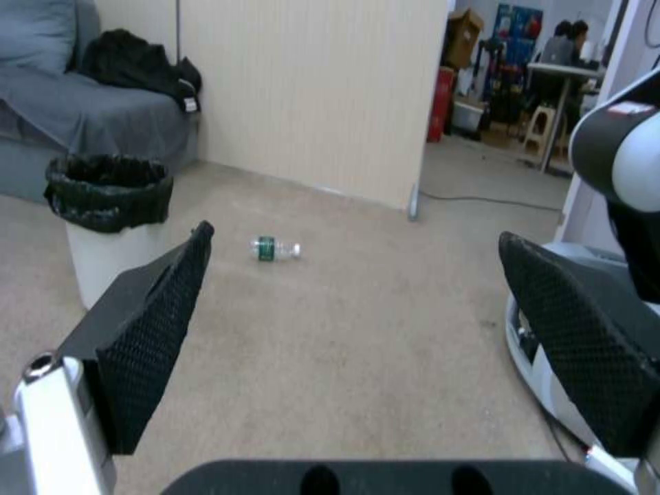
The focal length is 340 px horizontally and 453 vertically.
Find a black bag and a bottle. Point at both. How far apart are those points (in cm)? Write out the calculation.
Black bag: at (104, 193), depth ≈ 70.3 cm
Bottle: at (265, 248), depth ≈ 112.6 cm
Offset across the image ≈ 27.2 cm
Depth offset = 112.6 - 70.3 = 42.3 cm
Total distance = √(offset across the image² + depth offset²) = √(27.2² + 42.3²) = 50.3 cm
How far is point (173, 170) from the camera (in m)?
1.653
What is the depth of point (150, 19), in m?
1.706
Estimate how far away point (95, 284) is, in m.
0.773
